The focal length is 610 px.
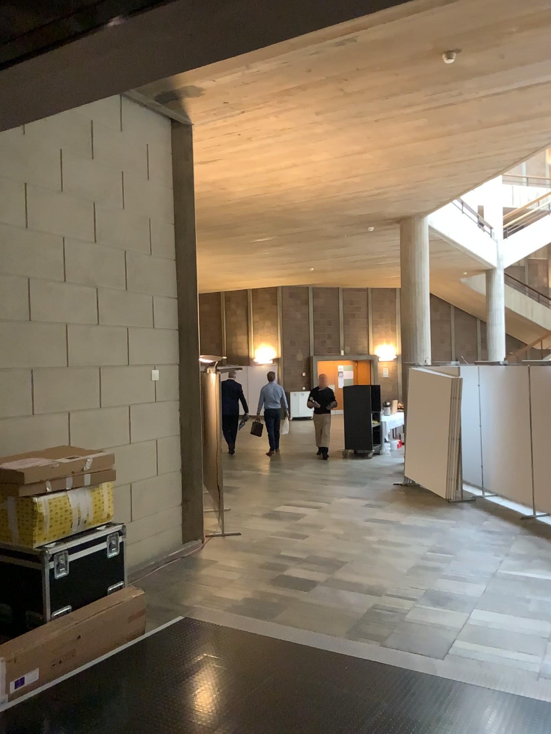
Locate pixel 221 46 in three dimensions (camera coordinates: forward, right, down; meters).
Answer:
(1.72, -0.16, -0.90)

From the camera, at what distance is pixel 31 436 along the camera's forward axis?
437 cm

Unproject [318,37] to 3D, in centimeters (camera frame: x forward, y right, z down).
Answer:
(169, 12, -91)

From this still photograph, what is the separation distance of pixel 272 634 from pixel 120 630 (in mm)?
1127

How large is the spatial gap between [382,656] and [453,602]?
106 cm

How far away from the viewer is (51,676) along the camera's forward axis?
12.8ft

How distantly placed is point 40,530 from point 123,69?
3429 mm

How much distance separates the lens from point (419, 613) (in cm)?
479

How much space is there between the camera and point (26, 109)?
2.12 meters

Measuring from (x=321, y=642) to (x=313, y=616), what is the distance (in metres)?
0.32

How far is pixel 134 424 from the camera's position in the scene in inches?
194

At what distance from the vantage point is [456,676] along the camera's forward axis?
392 centimetres

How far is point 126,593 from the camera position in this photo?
4566 millimetres

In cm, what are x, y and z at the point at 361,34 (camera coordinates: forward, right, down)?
(168, 23, -91)

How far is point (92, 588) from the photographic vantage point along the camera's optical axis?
14.8 ft

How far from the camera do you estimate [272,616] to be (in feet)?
15.7
